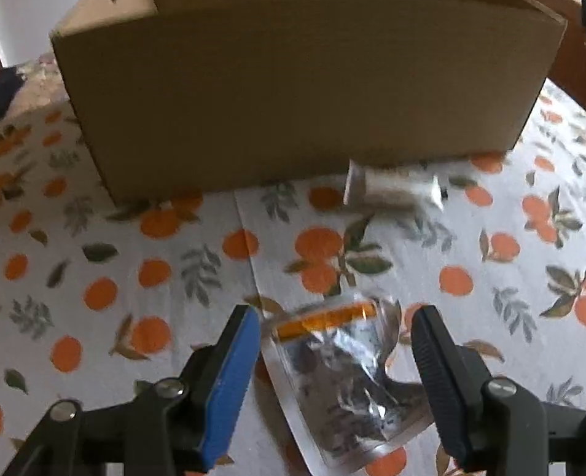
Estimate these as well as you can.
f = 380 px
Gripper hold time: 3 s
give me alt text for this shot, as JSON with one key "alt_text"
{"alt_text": "Robot gripper above a patterned tablecloth, with shiny packaging near a cardboard box"}
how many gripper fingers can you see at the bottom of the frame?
Two fingers
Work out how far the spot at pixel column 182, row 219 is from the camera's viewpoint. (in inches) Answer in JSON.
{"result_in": 8.8}
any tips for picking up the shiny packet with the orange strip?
Pinch it gently by its sides so the thin, crinkly wrapper doesn't tear or slip.
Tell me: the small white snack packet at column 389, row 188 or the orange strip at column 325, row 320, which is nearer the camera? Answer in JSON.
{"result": "orange strip"}
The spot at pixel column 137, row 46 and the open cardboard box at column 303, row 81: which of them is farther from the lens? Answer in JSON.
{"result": "open cardboard box at column 303, row 81"}
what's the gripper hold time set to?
3 s
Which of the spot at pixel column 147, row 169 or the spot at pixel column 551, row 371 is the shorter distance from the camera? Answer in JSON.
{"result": "spot at pixel column 551, row 371"}
